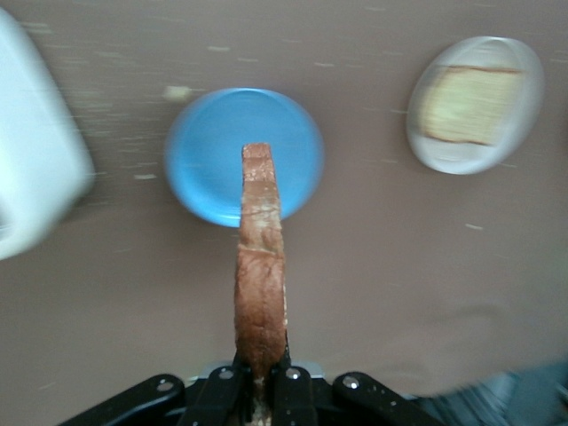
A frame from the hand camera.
The camera sees the slice seen at [466, 104] at a depth of 50 cm.
The physical width of the slice seen at [466, 104] comes out to 11 cm.
Seen from the camera, the blue plate seen at [229, 119] lies at a depth of 45 cm.
